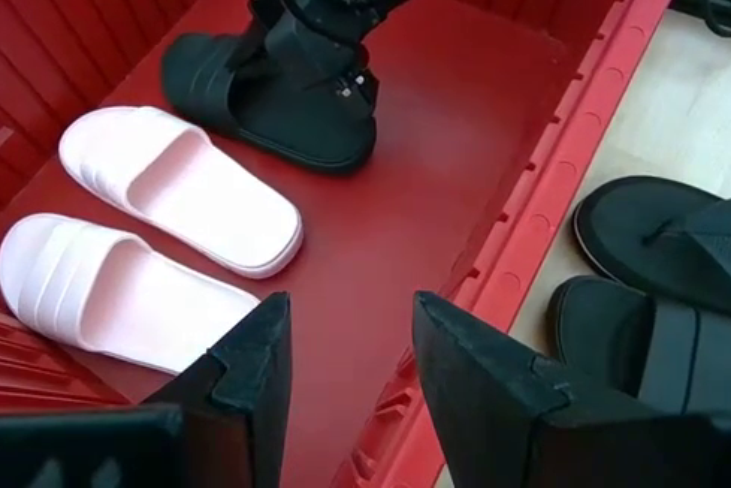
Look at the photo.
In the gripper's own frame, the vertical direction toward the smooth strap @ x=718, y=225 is down.
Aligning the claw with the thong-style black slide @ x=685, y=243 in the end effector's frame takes 277 mm right and 84 mm down.
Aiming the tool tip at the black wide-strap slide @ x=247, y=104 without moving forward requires 70 mm left and 5 mm up.
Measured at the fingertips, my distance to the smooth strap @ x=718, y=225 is 370 mm.
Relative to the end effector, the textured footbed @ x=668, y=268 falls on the right.
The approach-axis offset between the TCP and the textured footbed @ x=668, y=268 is 238 mm.
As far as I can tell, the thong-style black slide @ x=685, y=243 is 367 mm from the camera.
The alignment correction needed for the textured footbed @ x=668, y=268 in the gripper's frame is 265 mm right and 102 mm down.
